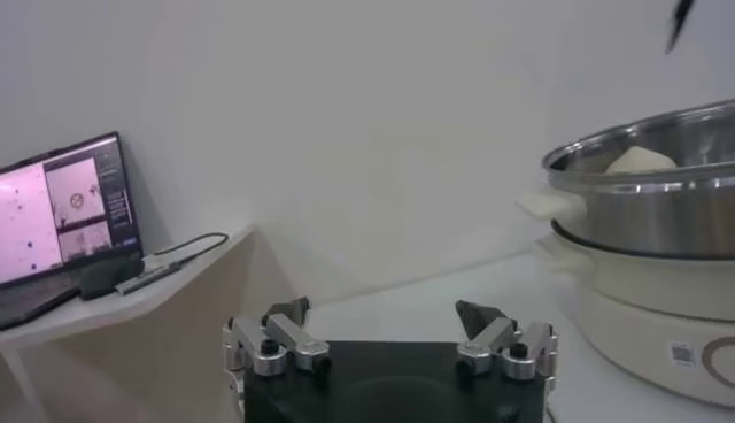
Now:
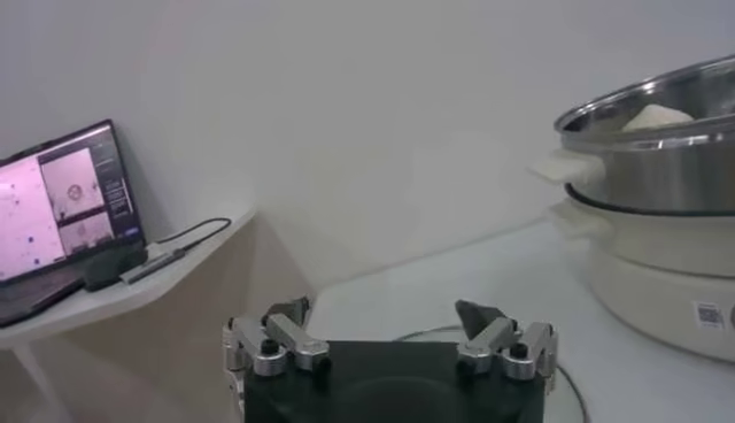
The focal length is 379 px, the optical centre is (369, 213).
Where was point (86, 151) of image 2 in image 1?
[91, 160]
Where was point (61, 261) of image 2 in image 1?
[57, 268]
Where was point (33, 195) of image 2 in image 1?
[36, 201]
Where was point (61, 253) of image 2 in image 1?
[58, 260]
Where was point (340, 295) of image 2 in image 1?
[331, 315]
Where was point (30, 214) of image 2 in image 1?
[31, 219]
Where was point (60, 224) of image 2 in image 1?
[60, 231]
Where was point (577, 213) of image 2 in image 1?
[561, 248]
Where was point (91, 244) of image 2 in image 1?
[88, 252]
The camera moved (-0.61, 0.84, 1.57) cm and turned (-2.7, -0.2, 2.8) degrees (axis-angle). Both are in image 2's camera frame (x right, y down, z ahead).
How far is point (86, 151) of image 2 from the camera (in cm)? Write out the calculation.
In image 1: (91, 160)
Lens distortion: small
With the camera's turn undone = (91, 160) rotated by (2.7, 0.2, -2.8) degrees = (88, 156)
Parallax in y = 156 − 151 = 5 px, too small to triangulate
Depth by eye ≈ 71.5 cm
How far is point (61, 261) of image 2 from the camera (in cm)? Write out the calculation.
In image 1: (57, 268)
Lens distortion: small
With the camera's turn undone = (57, 268) rotated by (2.7, 0.2, -2.8) degrees = (64, 265)
Parallax in y = 265 − 261 = 4 px, too small to triangulate
Depth by eye ≈ 72.5 cm
